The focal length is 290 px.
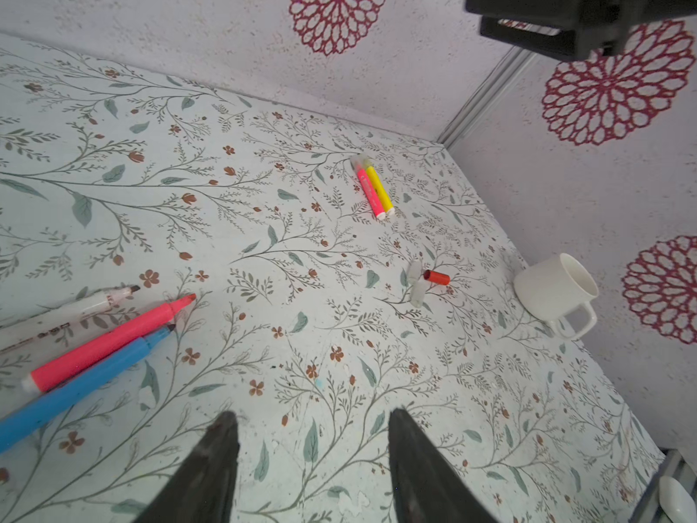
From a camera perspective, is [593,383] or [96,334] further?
[593,383]

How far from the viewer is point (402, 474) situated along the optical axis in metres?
0.085

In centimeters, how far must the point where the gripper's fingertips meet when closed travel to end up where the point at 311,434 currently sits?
19.3

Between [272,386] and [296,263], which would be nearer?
[272,386]

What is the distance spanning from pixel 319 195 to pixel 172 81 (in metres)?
0.268

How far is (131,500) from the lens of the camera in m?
0.179

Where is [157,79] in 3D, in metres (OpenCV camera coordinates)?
(-0.275, -0.245, 0.391)

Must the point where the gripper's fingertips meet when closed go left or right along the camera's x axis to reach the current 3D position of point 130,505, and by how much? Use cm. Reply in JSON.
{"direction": "left", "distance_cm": 13.1}

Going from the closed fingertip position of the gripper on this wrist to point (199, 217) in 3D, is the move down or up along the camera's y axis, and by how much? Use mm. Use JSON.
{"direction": "up", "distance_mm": 96}

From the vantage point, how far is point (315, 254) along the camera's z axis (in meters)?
0.375

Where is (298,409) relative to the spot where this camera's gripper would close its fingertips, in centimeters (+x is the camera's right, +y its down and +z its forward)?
(-3.6, 7.7, 17.2)

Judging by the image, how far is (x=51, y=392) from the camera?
0.567ft

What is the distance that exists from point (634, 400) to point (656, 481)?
150 mm

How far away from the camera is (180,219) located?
0.982 ft

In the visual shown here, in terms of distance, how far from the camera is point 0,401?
0.544 feet

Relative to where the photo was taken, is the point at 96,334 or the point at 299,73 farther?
the point at 299,73

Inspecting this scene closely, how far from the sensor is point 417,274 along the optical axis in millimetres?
460

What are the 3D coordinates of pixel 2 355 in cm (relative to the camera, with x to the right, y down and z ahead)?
(-23.8, 6.1, 17.6)

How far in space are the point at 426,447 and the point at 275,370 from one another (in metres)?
0.223

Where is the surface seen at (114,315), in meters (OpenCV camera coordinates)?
(-0.194, 0.042, 0.224)

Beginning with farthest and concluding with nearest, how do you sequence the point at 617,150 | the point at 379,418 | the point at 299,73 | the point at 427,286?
the point at 617,150 → the point at 299,73 → the point at 427,286 → the point at 379,418

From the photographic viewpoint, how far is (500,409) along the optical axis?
0.402 m

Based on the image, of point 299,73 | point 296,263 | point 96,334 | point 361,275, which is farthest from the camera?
point 299,73

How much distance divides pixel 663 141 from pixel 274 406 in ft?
2.462

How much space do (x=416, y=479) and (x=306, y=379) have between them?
22.6 cm

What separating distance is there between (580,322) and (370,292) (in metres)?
0.395

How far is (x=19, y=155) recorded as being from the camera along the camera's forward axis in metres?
0.245
